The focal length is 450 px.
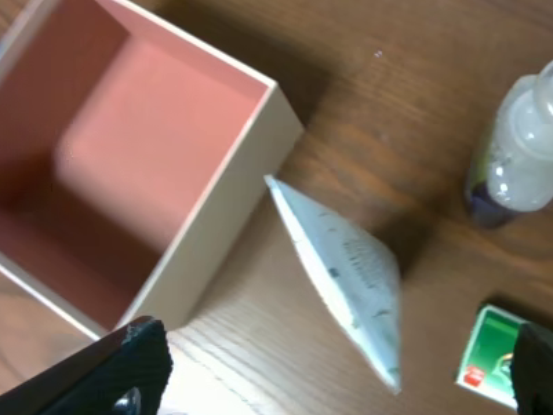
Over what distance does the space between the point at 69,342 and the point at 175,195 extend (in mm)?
147

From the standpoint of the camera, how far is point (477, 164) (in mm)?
265

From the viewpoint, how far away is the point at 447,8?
34.9 centimetres

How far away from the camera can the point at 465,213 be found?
0.323 metres

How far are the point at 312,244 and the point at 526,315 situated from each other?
9.48 inches

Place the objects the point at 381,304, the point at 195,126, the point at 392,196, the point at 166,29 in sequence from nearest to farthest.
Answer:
the point at 381,304
the point at 166,29
the point at 392,196
the point at 195,126

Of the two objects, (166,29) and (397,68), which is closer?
(166,29)

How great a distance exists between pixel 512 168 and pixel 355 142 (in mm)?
151

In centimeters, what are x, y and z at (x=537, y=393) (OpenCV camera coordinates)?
(4.7, 3.3, 7.5)

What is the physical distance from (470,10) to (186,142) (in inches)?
10.24

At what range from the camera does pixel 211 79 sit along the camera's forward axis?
1.280 feet

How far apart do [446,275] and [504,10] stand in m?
0.219

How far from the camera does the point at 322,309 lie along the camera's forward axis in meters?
0.341

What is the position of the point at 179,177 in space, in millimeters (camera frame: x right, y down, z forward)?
(-79, -25, 385)

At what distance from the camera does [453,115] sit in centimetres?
33.6

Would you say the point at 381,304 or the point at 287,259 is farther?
the point at 287,259

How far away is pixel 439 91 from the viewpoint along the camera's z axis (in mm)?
341

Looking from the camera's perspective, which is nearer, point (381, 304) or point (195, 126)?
point (381, 304)

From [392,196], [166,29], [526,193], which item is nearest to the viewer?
[526,193]

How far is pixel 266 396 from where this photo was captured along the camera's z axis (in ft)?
1.122

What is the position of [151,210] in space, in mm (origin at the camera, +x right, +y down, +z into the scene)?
(-102, 2, 387)

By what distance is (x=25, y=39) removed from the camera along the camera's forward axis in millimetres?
338

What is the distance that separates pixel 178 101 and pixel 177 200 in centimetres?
8.7
